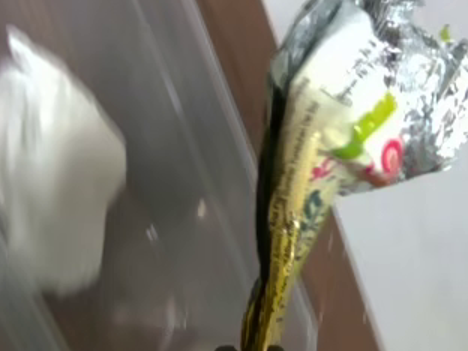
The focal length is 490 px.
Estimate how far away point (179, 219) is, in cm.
33.5
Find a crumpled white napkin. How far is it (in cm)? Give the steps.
Location: (44, 159)
Edges: (8, 59), (95, 277)
Apparent size = sqrt((95 - 8)**2 + (277 - 59)**2) = 235 px
True size ~ 12.4 cm
Distance from the camera = focal length * true size / apparent size = 490 * 12.4 / 235 = 25.9 cm
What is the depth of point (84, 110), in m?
0.259
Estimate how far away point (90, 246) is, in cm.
26.4
